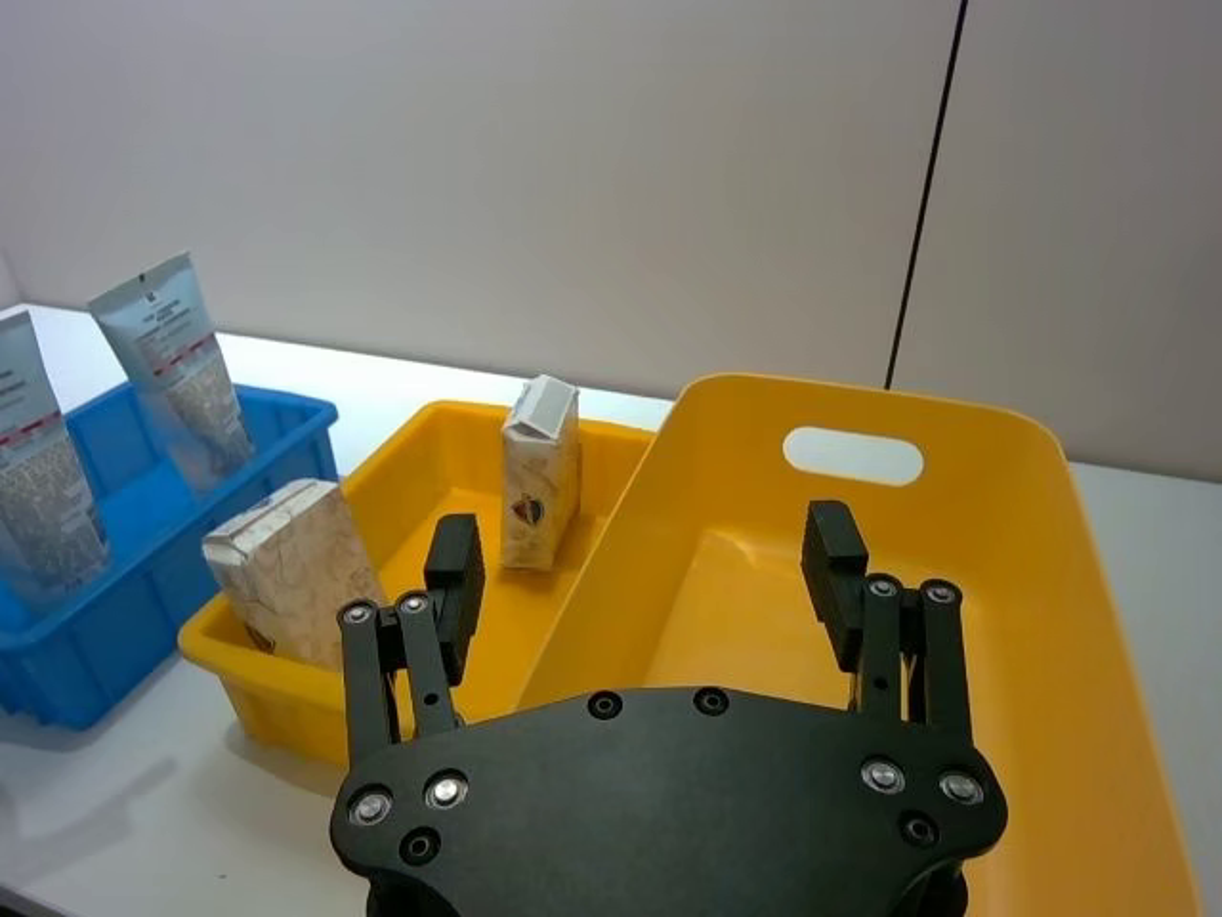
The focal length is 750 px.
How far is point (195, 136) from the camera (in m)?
0.621
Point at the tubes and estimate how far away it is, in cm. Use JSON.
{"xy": [178, 363], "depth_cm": 42.3}
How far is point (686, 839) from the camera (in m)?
0.103
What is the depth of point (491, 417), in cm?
48.9
